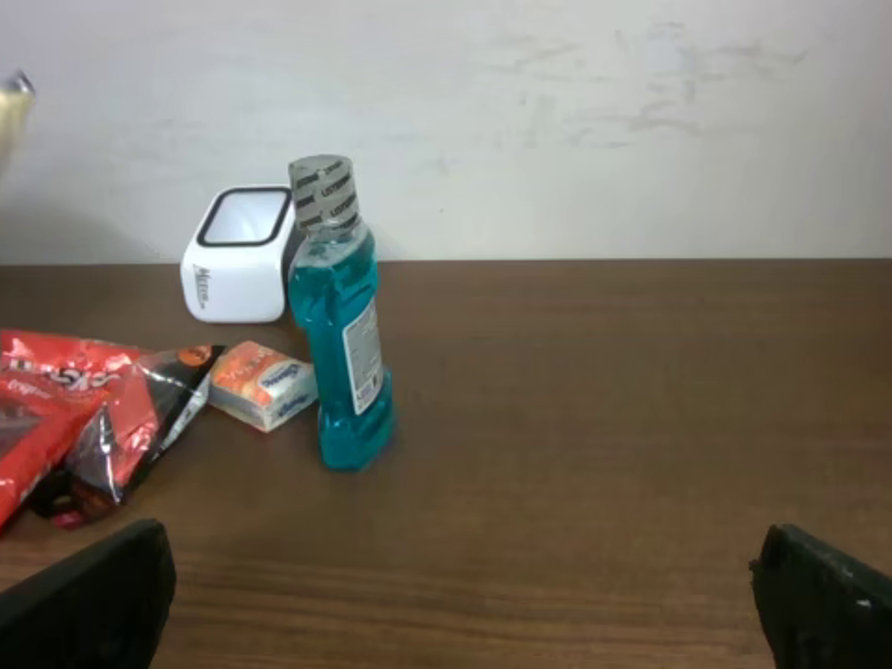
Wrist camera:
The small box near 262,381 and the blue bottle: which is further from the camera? small box
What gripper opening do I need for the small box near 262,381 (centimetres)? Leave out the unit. 6.6
